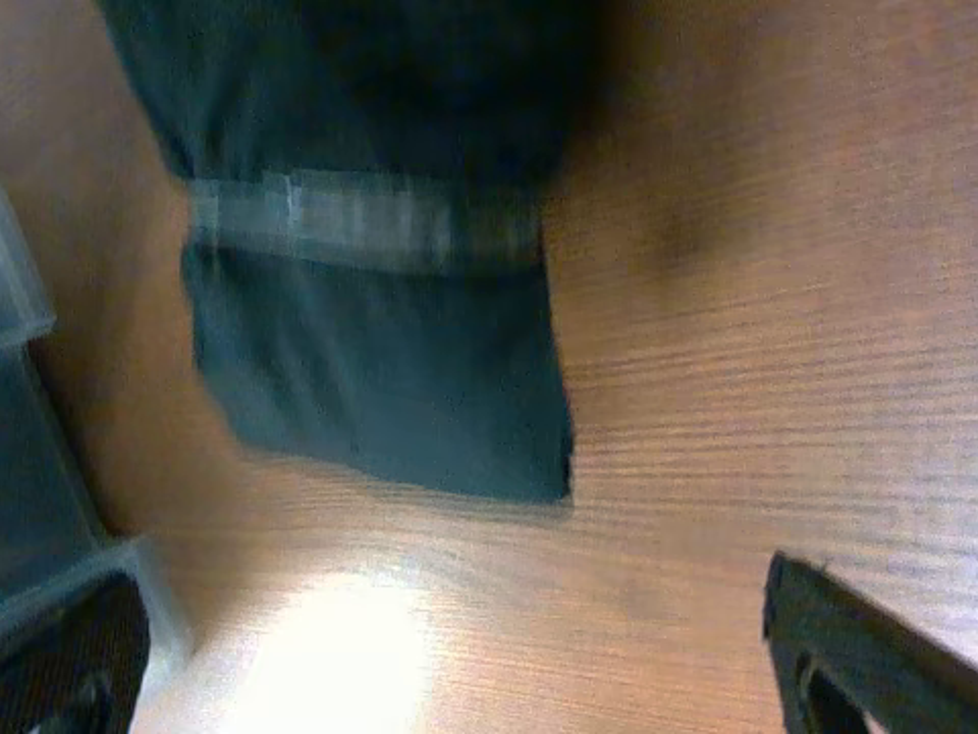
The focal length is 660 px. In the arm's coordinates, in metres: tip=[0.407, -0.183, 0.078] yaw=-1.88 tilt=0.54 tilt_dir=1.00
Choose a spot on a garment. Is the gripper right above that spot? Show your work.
Garment: at (361, 119)
Where the gripper would land: (583, 433)
Offset right in the picture ≈ -0.048 m
Offset up in the picture ≈ 0.070 m
Picture right, in the arm's axes = (cos(yaw), sin(yaw)) = (cos(-1.88), sin(-1.88)) = (-0.304, -0.953)
Picture up, in the arm's axes = (-sin(yaw), cos(yaw)) = (0.953, -0.304)
Move = offset right × picture right + offset up × picture up = -0.048 × (-0.304, -0.953) + 0.070 × (0.953, -0.304) = (0.081, 0.024) m
New position = tip + move = (0.407, -0.183) + (0.081, 0.024) = (0.488, -0.159) m
Length of the move = √(0.081² + 0.024²) = 0.084 m
Lined up (within 0.02 m)? 0.084 ≥ 0.02, so no
